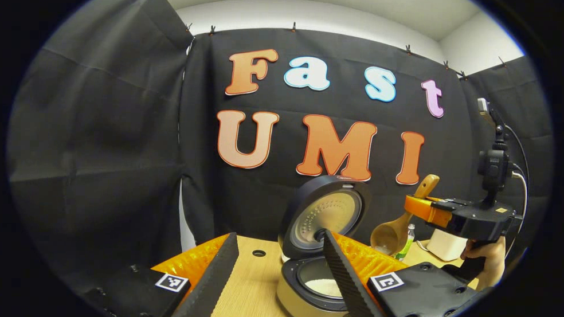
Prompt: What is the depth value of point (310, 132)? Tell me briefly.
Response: The camera is separated from point (310, 132) by 32.4 in.

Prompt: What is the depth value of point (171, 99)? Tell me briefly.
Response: The camera is separated from point (171, 99) by 31.9 in.

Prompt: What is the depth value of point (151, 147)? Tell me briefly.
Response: The camera is separated from point (151, 147) by 27.0 in.

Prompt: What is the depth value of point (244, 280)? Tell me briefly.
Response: The camera is separated from point (244, 280) by 18.9 in.

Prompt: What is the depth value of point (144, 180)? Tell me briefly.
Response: The camera is separated from point (144, 180) by 25.0 in.

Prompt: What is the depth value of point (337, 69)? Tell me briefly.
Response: The camera is separated from point (337, 69) by 32.8 in.

